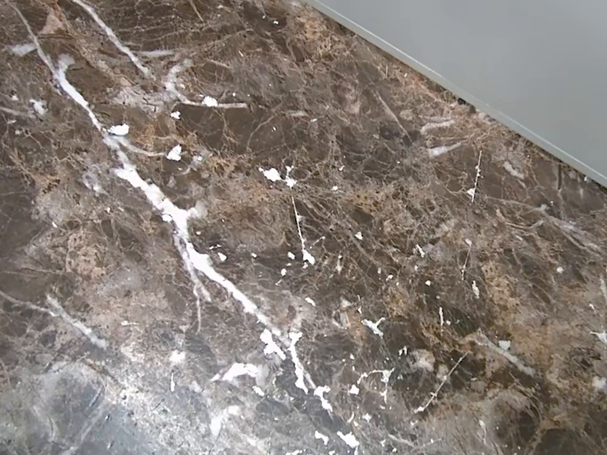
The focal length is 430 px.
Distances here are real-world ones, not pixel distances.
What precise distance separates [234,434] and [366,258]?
0.396ft

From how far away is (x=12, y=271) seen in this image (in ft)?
0.989

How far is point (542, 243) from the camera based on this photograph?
0.811 feet

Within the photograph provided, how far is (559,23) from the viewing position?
0.599 ft

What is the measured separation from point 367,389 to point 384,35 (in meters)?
0.211

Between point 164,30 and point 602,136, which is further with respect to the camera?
point 164,30

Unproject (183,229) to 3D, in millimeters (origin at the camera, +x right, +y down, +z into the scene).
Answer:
(-69, 2, 290)

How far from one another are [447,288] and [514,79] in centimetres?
12.2

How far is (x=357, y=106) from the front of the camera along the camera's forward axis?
0.292 meters

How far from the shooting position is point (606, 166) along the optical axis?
0.759 feet

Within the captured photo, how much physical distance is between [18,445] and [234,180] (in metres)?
0.181

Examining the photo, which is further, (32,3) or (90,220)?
(32,3)

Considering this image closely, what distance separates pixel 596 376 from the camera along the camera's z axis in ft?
0.728

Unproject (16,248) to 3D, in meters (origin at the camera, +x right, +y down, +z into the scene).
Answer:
(-0.164, 0.013, 0.305)

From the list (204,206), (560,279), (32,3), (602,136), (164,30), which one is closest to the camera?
(602,136)

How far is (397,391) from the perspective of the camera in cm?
24.2

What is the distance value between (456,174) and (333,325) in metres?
0.121

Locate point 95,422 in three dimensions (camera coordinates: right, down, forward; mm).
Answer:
(-111, 104, 270)

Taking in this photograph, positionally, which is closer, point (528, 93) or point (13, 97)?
point (528, 93)

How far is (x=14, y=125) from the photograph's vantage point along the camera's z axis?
1.073 ft

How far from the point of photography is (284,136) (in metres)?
0.295

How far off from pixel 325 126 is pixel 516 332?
0.574ft

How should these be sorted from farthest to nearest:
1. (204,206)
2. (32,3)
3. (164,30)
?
(32,3) > (164,30) > (204,206)
